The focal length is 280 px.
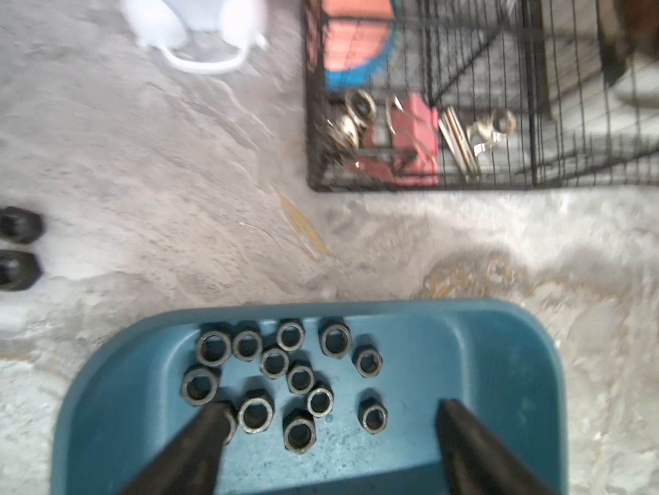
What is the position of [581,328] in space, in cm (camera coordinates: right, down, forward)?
(21.2, 6.4, 23.0)

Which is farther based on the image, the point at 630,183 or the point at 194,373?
the point at 630,183

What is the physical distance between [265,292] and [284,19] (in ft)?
0.575

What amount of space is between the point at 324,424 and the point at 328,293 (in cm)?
8.2

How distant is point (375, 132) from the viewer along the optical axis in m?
0.194

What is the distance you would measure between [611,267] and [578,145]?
102 millimetres

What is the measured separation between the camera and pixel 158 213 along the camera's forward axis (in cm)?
17.4

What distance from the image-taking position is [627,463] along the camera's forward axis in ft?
0.775

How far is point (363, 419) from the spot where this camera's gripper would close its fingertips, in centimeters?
10.6

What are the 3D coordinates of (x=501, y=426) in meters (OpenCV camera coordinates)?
(0.111, 0.108, 0.176)

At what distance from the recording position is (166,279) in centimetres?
17.4

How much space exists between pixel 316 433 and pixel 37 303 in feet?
0.604

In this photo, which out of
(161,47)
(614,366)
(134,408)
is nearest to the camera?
(134,408)

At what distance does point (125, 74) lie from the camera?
173mm

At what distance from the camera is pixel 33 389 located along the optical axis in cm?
15.8

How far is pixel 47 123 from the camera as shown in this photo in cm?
16.5

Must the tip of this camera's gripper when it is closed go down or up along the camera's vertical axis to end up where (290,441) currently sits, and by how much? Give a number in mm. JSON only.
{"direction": "down", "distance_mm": 62}

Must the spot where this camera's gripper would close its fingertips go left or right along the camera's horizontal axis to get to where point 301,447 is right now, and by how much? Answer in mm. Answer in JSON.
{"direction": "left", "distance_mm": 18}

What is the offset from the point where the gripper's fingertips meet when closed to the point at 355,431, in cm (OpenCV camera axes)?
(1.7, 6.7, 9.5)

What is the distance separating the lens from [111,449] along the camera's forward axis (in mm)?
139

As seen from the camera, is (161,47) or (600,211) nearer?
(161,47)

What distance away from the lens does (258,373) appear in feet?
0.586

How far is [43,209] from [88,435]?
0.401 ft

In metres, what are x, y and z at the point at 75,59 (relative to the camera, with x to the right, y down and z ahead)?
(-0.152, -0.105, 0.169)

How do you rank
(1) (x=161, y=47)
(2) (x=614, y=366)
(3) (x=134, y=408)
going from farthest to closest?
1. (2) (x=614, y=366)
2. (1) (x=161, y=47)
3. (3) (x=134, y=408)

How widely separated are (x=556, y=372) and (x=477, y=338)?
5.2cm

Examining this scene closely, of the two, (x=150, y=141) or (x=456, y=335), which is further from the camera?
(x=456, y=335)
